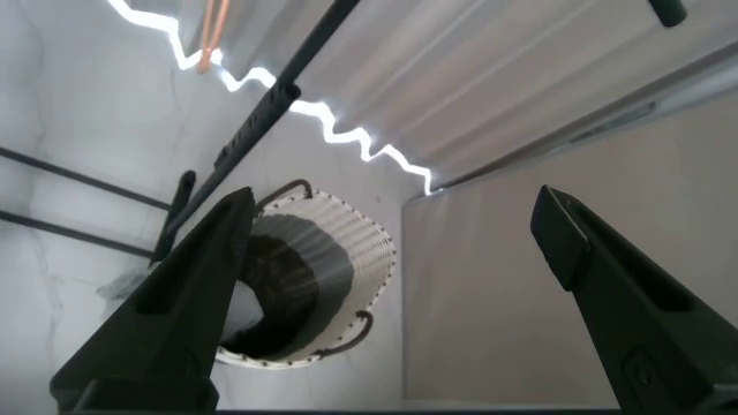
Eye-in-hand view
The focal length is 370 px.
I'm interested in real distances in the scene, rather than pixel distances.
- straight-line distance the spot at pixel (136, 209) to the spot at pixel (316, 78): 28.8 inches
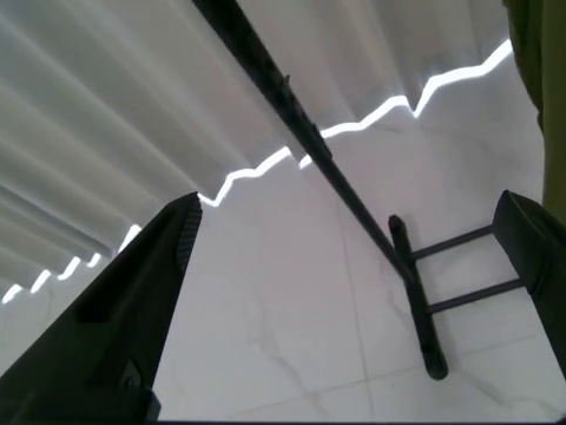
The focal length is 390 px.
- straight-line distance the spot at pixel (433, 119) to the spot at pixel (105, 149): 41.1 inches
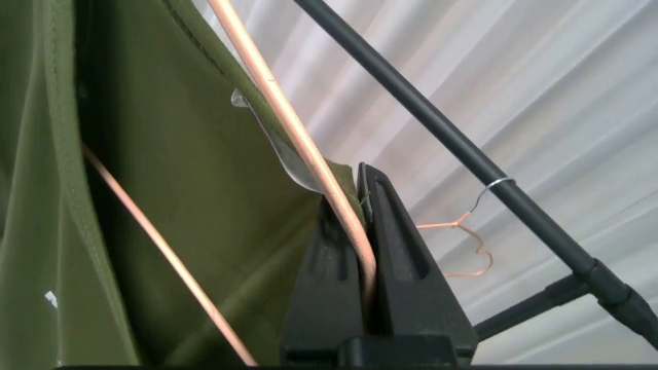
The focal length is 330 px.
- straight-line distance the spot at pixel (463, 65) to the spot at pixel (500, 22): 5.2 inches
